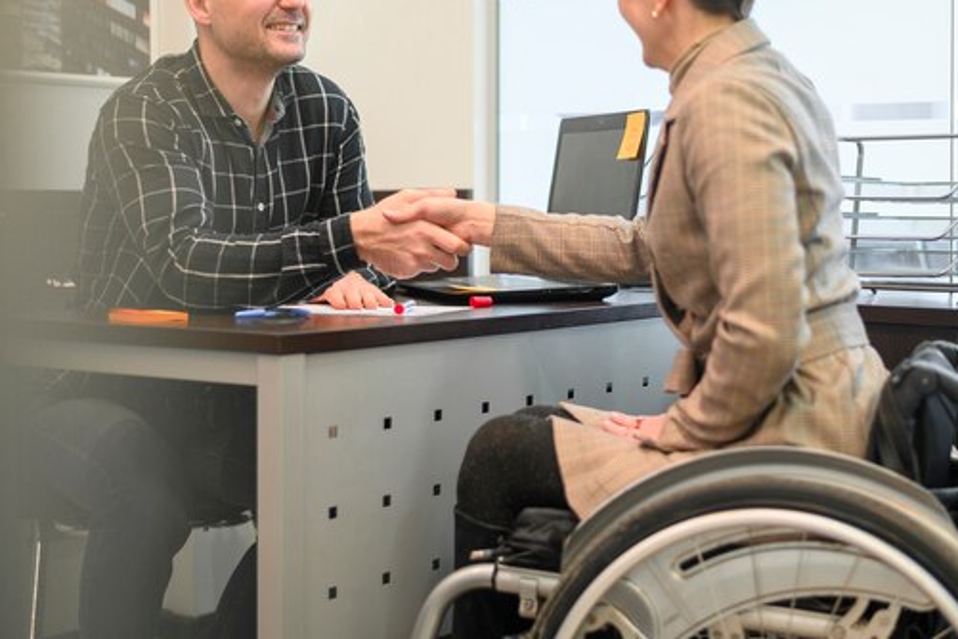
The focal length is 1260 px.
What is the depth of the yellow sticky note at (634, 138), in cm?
229.1
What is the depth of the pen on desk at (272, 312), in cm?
169.4
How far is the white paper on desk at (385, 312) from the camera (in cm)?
178.0
